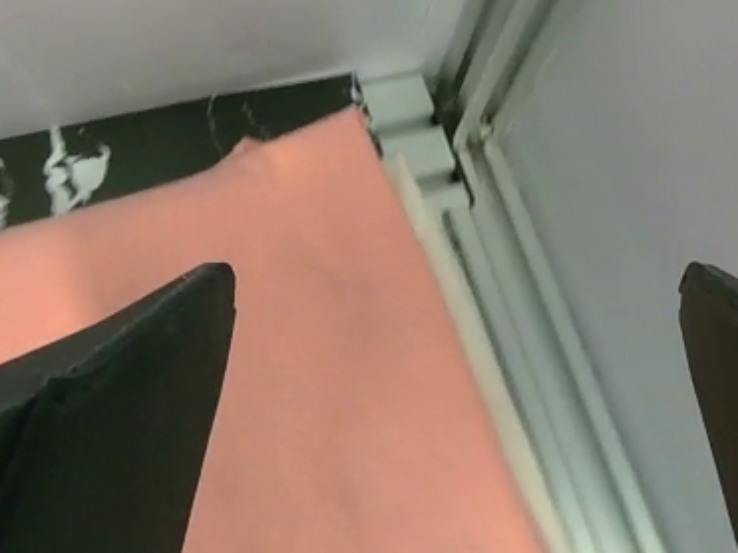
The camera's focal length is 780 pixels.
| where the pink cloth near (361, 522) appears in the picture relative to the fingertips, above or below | below |
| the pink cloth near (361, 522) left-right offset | 3.0 cm to the left |
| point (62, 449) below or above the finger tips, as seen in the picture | below |
